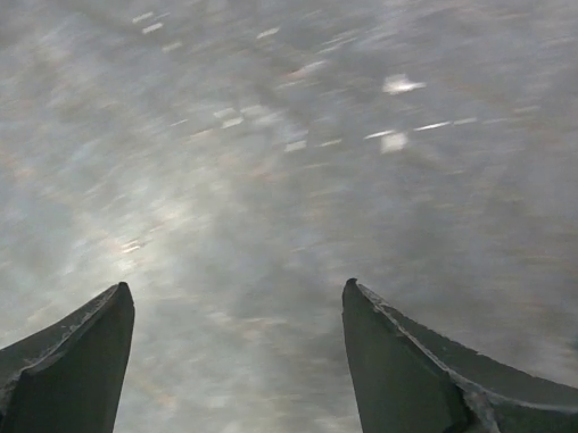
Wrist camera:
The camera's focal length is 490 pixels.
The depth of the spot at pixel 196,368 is 22.4 centimetres.
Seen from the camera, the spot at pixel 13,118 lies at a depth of 23.7 centimetres.
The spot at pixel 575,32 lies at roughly 21.7 centimetres from the camera.
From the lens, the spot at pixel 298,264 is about 22.2 centimetres away.
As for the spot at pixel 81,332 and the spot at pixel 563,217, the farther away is the spot at pixel 563,217.
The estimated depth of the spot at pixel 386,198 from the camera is 22.0 centimetres.
